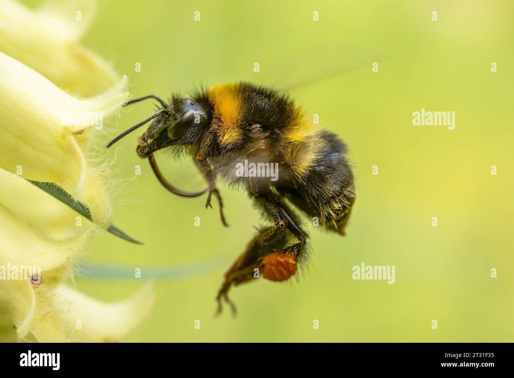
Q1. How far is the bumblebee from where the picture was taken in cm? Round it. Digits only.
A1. 5

